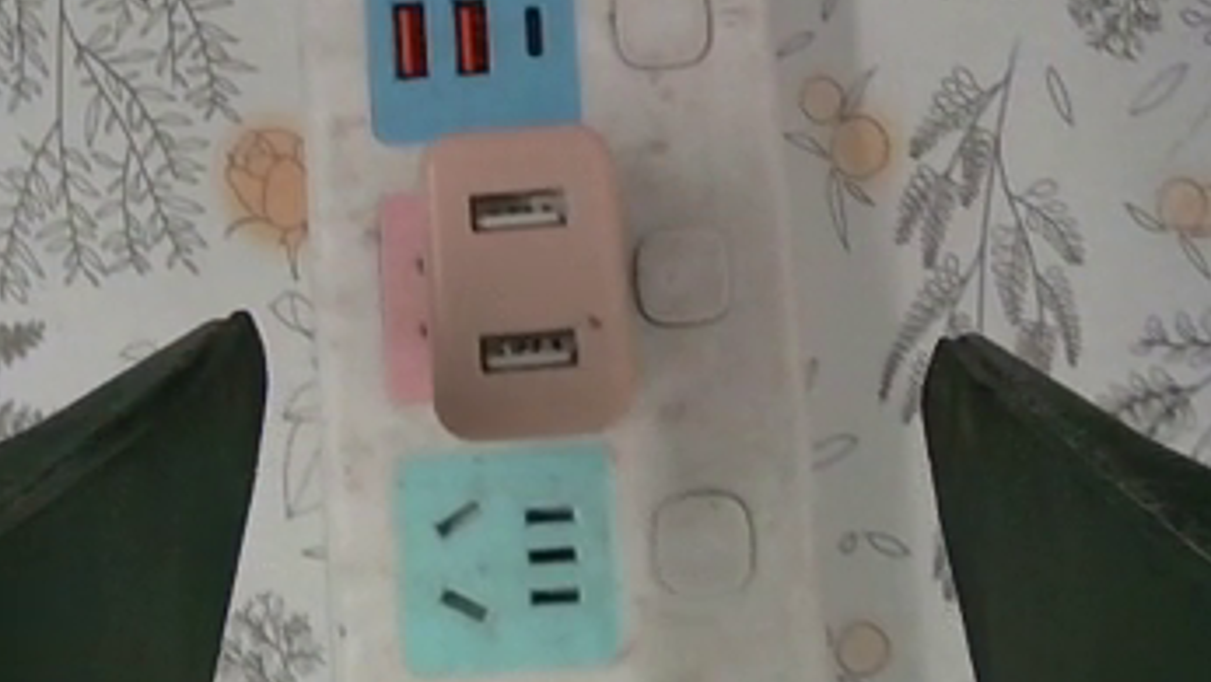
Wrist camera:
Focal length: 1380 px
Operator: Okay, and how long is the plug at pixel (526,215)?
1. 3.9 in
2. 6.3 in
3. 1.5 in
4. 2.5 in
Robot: 3. 1.5 in
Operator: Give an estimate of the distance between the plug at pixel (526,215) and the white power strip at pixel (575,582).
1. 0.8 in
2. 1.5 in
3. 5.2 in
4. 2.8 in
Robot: 4. 2.8 in
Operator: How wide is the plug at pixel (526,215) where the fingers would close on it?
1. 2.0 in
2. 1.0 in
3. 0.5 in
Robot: 2. 1.0 in
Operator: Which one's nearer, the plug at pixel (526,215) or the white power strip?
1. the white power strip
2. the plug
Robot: 2. the plug
